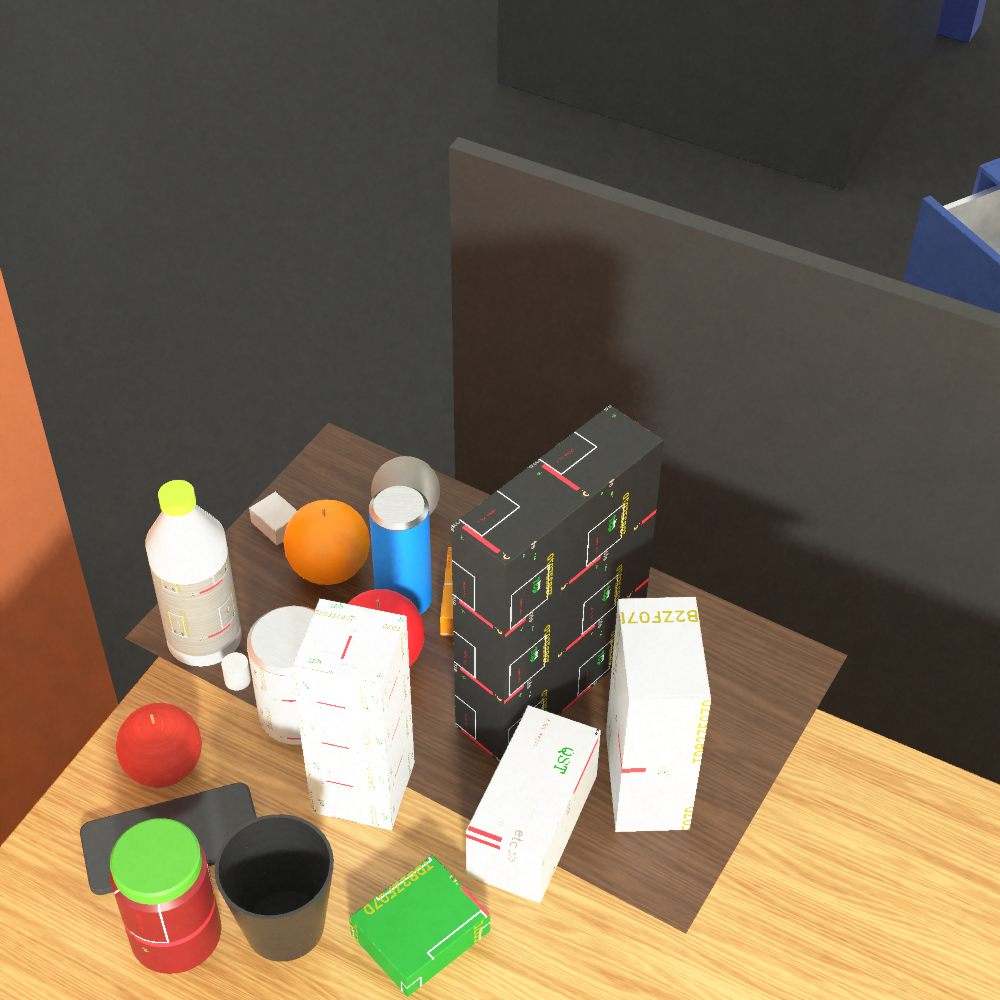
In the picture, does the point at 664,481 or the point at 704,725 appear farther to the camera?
the point at 664,481

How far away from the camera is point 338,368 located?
2907 millimetres

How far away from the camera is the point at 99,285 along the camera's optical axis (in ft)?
9.996

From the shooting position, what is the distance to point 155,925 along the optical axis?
1290 mm

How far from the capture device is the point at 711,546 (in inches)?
78.04

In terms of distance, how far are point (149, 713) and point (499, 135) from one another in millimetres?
2132

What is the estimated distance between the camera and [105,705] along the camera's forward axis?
223.0cm

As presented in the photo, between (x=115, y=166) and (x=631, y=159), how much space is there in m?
0.990

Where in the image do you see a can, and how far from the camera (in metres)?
(402, 544), 1.510 metres

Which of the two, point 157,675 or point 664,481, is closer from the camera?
point 157,675

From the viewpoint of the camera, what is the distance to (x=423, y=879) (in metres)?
1.379

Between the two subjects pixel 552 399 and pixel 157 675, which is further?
pixel 552 399

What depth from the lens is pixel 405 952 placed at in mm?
1335

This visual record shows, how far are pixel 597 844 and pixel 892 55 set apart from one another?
219.5 centimetres

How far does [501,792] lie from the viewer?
138.5cm

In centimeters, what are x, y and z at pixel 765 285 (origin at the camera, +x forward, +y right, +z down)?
(168.1, 26.0, -21.0)

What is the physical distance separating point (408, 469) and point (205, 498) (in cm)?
113.7

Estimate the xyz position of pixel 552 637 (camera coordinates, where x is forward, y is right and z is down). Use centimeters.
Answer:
(142.1, 4.4, 11.4)

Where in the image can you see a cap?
(236,671)
